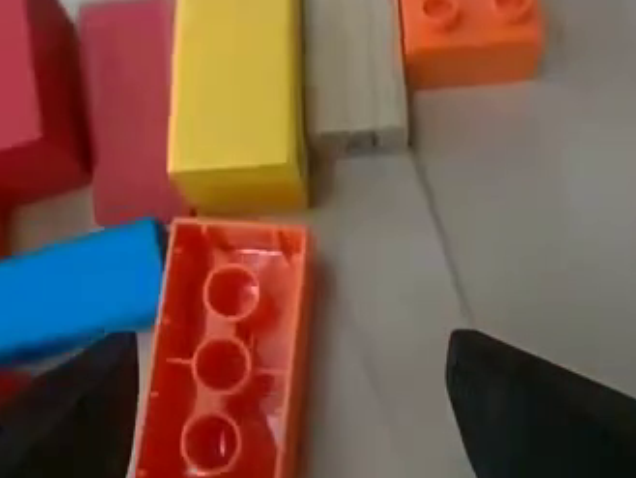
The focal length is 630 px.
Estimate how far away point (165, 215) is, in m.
0.163
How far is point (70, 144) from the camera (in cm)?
16.4
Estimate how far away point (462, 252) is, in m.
0.151
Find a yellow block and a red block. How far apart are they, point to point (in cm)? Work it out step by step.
Yellow block: pixel (234, 122), depth ~ 14.1 cm
Red block: pixel (10, 130), depth ~ 15.4 cm
Difference in the image plane ~ 5.5 cm
Depth difference = 15.4 - 14.1 = 1.3 cm
Distance = sqrt(difference in the image plane**2 + depth difference**2) = sqrt(5.5**2 + 1.3**2) = 5.7 cm
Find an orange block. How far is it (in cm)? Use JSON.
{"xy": [470, 8], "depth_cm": 14.8}
